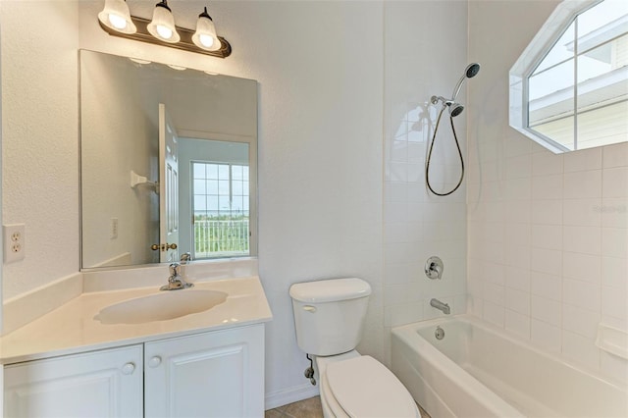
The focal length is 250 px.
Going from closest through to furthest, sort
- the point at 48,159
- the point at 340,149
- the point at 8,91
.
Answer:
the point at 8,91
the point at 48,159
the point at 340,149

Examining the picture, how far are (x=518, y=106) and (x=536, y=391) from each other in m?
1.71

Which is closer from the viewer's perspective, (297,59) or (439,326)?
(297,59)

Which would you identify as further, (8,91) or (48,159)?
(48,159)

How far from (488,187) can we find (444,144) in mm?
423

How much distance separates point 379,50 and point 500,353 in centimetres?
209

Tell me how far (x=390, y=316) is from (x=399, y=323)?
94 mm

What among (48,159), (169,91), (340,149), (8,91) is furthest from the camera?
(340,149)

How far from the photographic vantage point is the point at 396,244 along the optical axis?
171 centimetres

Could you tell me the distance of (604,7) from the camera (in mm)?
1335

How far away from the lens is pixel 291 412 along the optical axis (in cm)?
144

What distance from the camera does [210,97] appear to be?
1.36 metres

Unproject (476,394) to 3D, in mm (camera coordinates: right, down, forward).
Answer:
(699, 800, 1091)

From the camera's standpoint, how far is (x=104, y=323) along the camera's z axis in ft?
3.32

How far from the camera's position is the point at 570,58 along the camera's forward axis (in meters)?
1.48

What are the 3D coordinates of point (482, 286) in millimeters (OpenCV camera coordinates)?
(1209, 554, 1822)

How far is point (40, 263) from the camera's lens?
3.03 ft

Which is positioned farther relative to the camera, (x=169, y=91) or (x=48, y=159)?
(x=169, y=91)

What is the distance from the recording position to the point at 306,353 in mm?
1468

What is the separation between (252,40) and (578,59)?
1840 mm

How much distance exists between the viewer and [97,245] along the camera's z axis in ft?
3.90

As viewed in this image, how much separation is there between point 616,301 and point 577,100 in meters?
1.09

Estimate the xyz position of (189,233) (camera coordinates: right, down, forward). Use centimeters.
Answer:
(-66, 13, 136)
